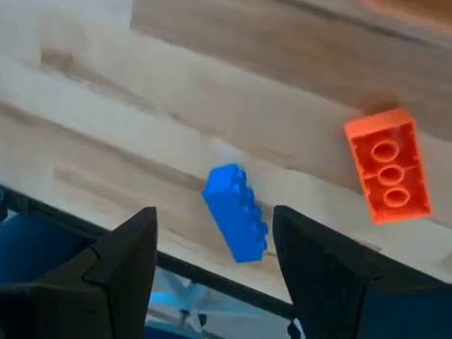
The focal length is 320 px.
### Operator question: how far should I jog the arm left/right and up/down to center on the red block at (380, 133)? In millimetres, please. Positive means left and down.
[-96, -11]

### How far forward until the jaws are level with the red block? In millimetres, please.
74

